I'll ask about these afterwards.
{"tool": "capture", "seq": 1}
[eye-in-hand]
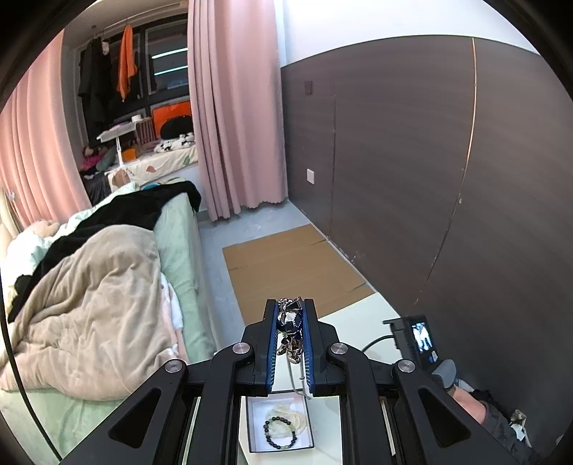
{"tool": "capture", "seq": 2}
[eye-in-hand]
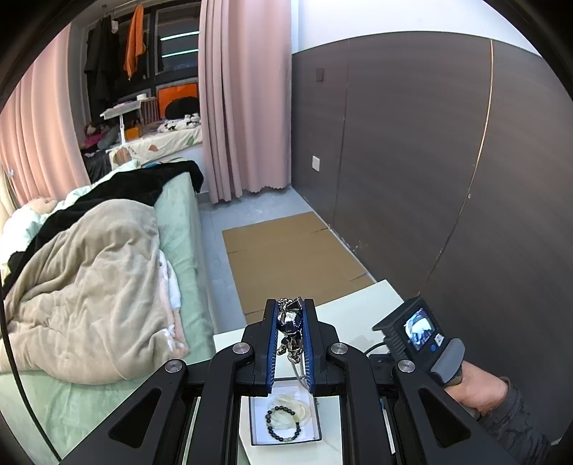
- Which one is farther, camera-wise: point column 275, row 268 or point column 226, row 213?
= point column 226, row 213
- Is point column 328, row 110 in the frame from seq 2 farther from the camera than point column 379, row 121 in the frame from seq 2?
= yes
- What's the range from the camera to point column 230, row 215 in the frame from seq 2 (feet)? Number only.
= 5.3
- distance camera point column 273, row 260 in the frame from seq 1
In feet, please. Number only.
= 4.5
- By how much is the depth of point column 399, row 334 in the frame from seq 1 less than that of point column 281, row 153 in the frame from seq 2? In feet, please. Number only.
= 4.4
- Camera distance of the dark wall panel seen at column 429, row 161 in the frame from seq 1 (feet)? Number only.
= 2.0
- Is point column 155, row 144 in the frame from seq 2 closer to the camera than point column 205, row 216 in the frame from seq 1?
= yes
